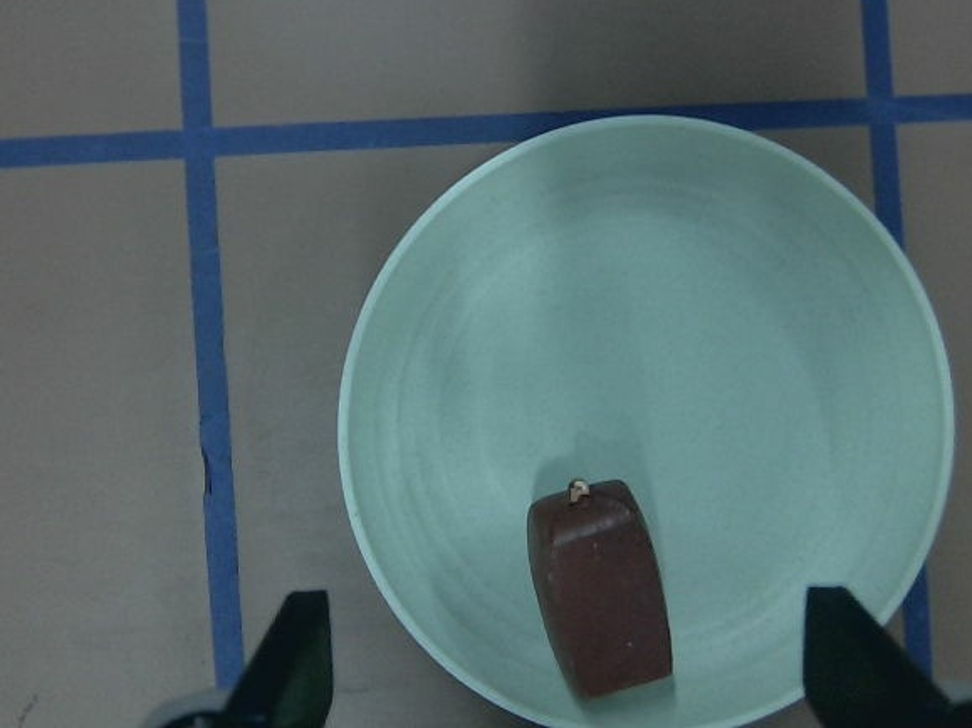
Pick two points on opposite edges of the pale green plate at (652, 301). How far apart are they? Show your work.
Physical span ≈ 19.8 cm
Opposite edges: (339, 421), (952, 421)
Span in the image = 952 - 339 = 613 px
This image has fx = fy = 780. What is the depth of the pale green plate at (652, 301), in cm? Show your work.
Depth = focal length · physical span / span in the image = 780 · 19.8 / 613 = 25.2 cm
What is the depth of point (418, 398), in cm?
26.2
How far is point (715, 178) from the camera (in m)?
0.26
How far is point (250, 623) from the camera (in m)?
0.26
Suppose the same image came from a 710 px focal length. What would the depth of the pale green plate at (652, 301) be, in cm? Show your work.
Depth = focal length · physical span / span in the image = 710 · 19.8 / 613 = 22.9 cm
